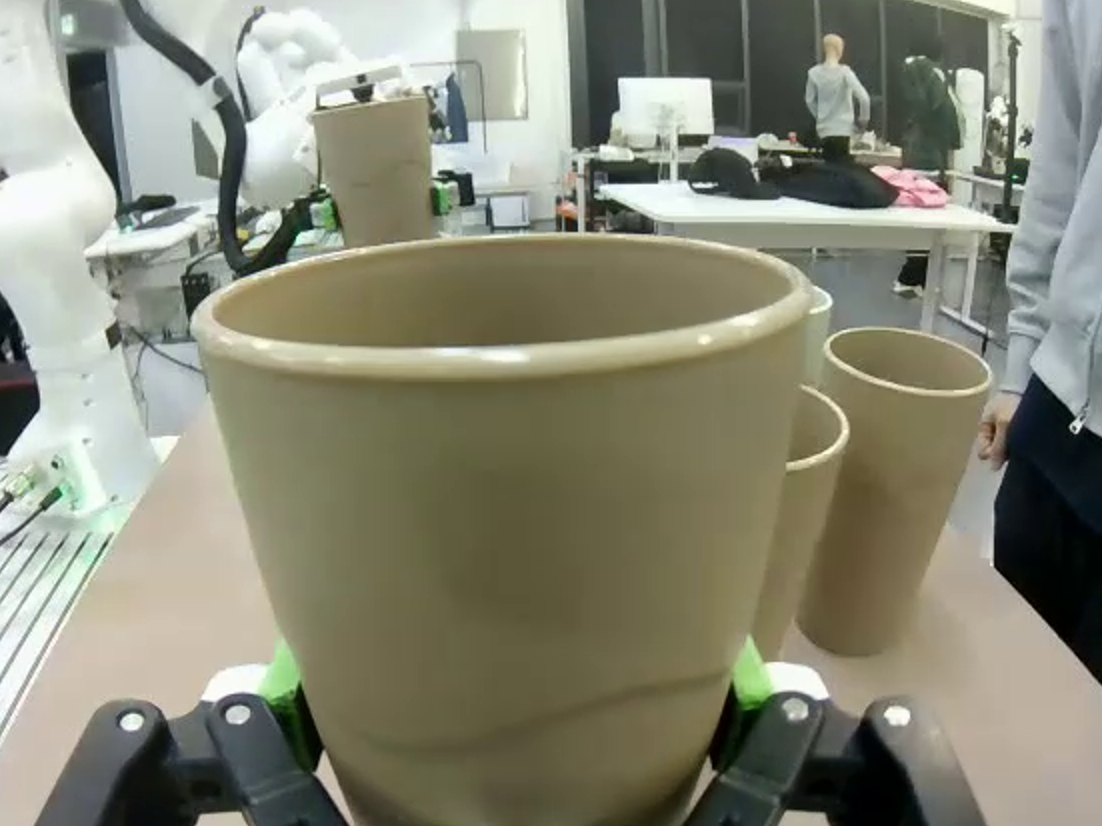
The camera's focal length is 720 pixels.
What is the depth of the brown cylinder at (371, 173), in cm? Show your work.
True span ~ 7.7 cm
Edge pixels: (325, 180), (430, 166)
Span in the image = sqrt((430 - 325)**2 + (180 - 166)**2) = 106 px
Depth = focal length * true span / span in the image = 720 * 7.7 / 106 = 52.3 cm
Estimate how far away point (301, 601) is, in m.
0.078
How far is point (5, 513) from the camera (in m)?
0.742
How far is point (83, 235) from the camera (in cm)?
70.4
